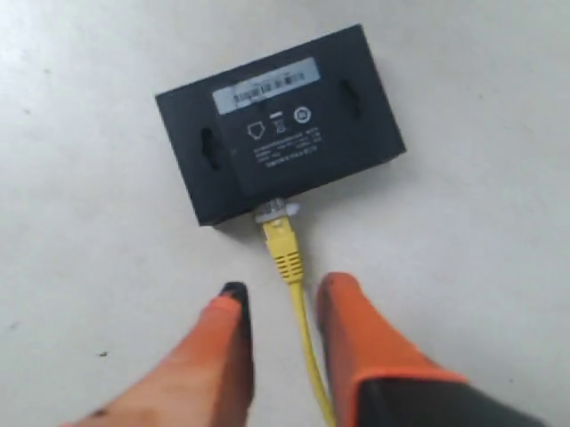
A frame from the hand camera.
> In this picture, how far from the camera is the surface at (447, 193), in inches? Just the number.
7.4
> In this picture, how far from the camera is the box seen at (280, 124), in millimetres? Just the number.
166
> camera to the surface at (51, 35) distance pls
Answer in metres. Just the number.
0.194
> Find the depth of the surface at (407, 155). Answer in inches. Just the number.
7.5
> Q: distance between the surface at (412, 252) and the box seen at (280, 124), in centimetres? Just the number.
7.9
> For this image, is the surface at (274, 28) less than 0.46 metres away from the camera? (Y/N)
Y
